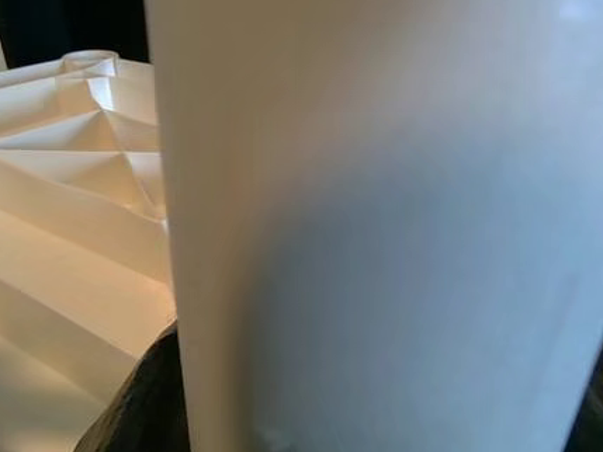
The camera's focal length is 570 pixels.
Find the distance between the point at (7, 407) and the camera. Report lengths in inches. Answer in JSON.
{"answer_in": 7.1}
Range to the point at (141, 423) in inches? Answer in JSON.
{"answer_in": 2.4}
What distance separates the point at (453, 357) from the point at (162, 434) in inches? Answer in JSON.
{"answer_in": 1.3}
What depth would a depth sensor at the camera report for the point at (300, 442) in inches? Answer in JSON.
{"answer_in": 2.0}
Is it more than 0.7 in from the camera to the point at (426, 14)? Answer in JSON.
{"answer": true}
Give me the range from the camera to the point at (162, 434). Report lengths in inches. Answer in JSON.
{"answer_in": 2.4}
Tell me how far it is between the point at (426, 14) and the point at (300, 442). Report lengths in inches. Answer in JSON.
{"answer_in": 1.5}
